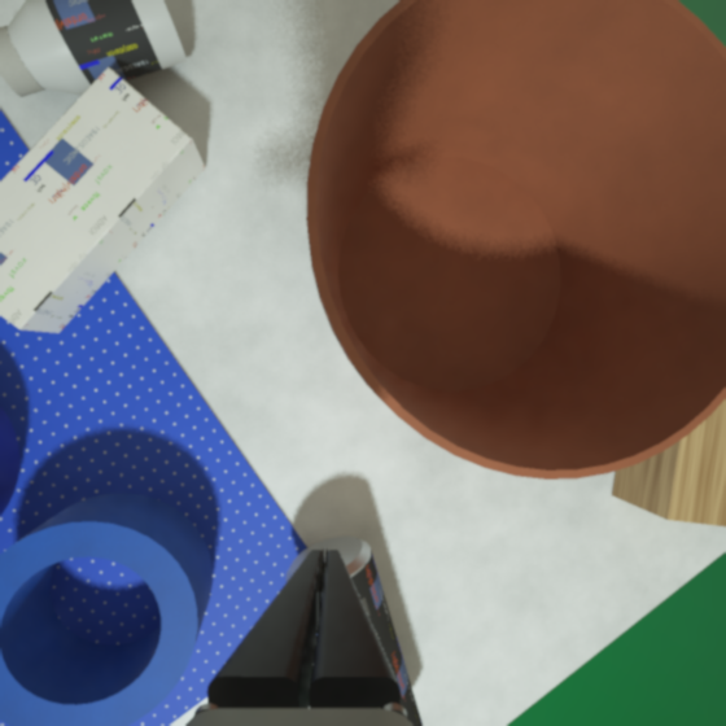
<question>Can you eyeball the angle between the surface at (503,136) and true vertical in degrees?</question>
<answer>about 13°</answer>
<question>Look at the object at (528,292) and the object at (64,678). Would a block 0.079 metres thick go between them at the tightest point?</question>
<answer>yes</answer>
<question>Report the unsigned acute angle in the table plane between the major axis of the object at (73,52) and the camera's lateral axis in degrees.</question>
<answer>about 24°</answer>
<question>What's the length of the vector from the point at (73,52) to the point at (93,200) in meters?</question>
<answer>about 0.078 metres</answer>
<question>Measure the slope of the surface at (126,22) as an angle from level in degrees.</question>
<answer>about 30°</answer>
